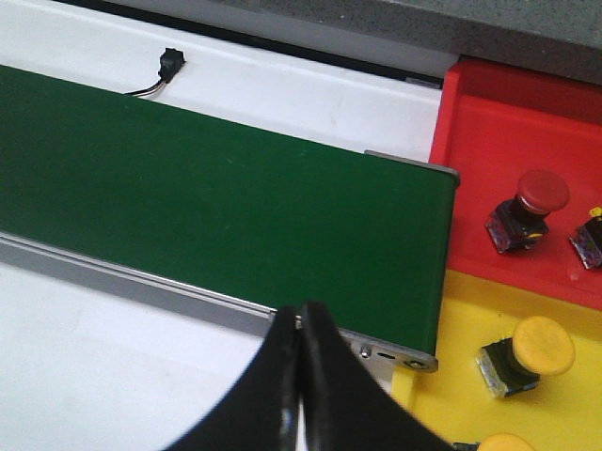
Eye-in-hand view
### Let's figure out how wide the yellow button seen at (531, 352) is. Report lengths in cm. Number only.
3.7

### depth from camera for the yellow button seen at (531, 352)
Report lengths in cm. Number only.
28.8

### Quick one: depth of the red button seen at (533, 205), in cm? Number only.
35.0

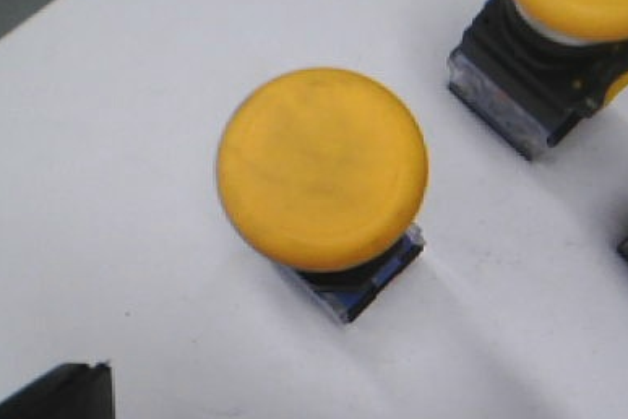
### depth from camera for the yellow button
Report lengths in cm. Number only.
14.0

